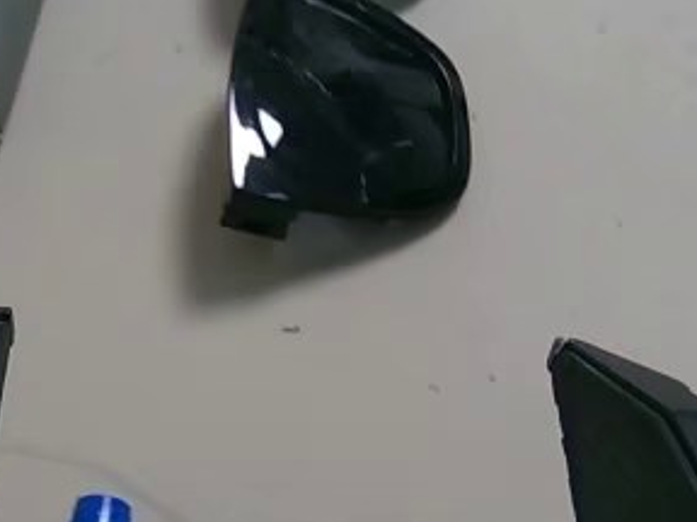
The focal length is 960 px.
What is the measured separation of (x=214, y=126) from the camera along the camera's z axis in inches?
8.56

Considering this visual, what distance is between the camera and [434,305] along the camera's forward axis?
0.186 metres

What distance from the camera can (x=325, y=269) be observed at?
0.627 ft

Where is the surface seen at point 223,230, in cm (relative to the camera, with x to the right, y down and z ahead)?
(-2.6, -0.6, 19.7)

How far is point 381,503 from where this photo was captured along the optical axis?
15.8cm

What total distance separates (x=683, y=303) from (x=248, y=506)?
0.294 ft

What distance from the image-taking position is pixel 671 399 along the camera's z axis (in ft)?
0.355

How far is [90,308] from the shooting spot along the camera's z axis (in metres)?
0.183

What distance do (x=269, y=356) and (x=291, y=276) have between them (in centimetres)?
1.9

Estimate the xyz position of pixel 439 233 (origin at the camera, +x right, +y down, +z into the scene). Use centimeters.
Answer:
(1.8, -0.5, 19.8)

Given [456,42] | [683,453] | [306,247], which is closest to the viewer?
[683,453]

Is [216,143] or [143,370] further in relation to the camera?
[216,143]

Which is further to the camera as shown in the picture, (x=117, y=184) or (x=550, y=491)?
(x=117, y=184)

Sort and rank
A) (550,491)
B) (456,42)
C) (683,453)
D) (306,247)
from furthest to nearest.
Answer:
(456,42) → (306,247) → (550,491) → (683,453)

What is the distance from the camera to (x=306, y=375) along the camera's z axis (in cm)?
17.5

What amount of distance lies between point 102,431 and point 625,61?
14.7 centimetres

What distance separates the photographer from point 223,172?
0.208 metres

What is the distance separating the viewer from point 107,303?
18.4 cm

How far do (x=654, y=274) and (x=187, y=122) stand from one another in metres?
0.104

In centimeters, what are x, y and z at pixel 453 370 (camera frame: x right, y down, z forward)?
(1.8, 2.0, 17.6)

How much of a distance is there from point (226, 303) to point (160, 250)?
0.065 ft
